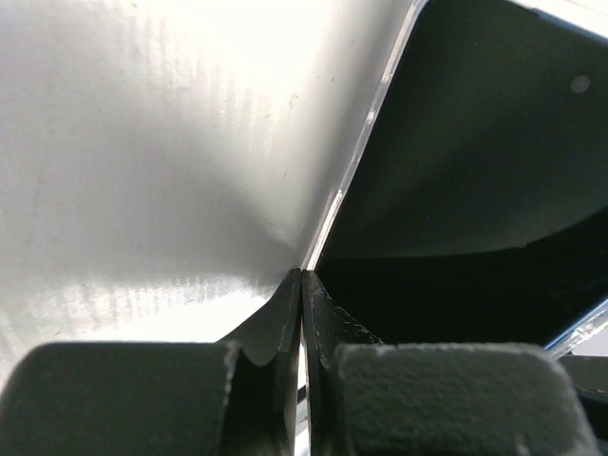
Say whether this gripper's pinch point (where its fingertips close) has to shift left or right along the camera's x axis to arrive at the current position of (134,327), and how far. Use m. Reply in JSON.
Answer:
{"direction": "left", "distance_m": 0.049}

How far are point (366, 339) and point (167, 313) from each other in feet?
0.218

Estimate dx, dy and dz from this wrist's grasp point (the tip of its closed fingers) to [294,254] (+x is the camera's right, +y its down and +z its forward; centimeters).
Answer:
(-0.3, -1.0, -1.1)

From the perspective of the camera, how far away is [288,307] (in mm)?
102

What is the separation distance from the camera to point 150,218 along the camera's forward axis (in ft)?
0.285

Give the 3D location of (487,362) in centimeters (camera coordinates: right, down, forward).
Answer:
(1.6, 1.1, 3.3)

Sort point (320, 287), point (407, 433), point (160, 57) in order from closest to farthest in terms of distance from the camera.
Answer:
point (407, 433) < point (160, 57) < point (320, 287)

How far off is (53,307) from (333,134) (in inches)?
3.28

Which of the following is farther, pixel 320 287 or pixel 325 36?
pixel 320 287

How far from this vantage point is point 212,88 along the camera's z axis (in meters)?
0.074

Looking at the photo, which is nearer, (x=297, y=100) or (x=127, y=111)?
(x=127, y=111)

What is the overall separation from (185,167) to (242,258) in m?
0.045

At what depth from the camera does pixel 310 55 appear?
0.272 ft

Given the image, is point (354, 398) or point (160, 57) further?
point (160, 57)

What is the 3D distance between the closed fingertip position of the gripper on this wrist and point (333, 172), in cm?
4.9

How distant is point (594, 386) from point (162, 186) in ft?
0.436

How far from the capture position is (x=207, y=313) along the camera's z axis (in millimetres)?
130

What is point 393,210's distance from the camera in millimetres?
123

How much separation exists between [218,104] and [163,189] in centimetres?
2.3

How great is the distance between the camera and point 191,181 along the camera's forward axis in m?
0.087

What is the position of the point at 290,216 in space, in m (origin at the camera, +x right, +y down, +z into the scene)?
(-0.005, -0.006, 0.120)

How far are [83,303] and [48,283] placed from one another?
12 millimetres

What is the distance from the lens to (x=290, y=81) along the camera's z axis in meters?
0.084

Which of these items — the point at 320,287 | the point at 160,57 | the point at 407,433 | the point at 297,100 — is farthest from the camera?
the point at 320,287

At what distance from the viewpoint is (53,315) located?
0.287 ft

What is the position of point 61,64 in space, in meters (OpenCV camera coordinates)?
(-0.038, -0.026, 0.056)
